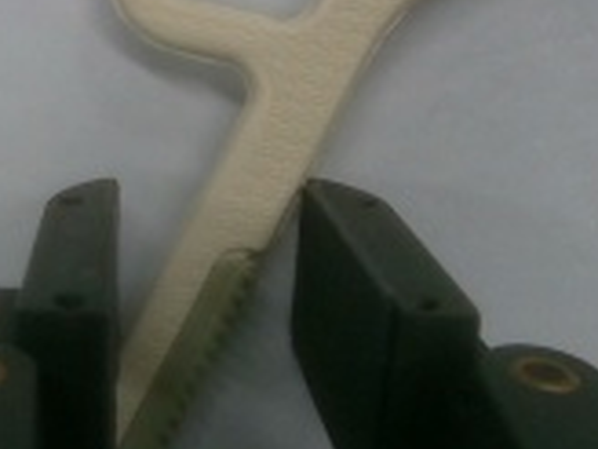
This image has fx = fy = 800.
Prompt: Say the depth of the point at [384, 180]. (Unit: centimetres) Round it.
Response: roughly 11 cm

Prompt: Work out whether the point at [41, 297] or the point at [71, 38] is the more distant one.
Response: the point at [71, 38]

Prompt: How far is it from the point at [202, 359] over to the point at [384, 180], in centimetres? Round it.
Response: roughly 4 cm

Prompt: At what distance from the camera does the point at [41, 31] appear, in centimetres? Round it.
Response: roughly 10 cm

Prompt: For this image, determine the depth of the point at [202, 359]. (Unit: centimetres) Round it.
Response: roughly 11 cm

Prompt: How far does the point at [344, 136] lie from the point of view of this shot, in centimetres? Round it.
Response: roughly 11 cm

